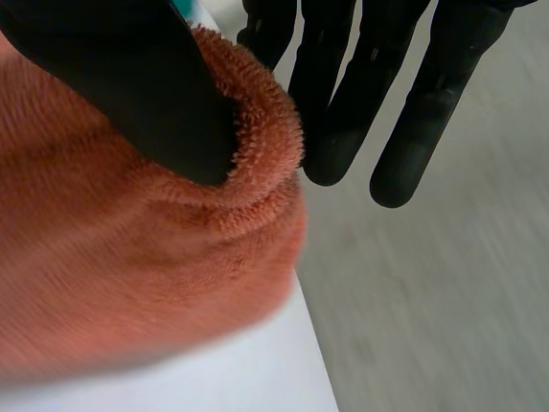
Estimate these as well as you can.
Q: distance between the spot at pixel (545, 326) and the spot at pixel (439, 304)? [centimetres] roughly 14.2 cm
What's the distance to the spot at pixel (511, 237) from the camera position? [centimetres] roughly 58.0 cm
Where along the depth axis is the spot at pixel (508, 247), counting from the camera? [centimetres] roughly 57.8 cm
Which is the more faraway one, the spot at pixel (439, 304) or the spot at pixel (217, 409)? the spot at pixel (439, 304)
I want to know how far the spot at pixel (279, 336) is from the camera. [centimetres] roughly 49.8 cm
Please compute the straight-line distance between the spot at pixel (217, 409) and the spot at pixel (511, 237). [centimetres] roughly 50.4 cm
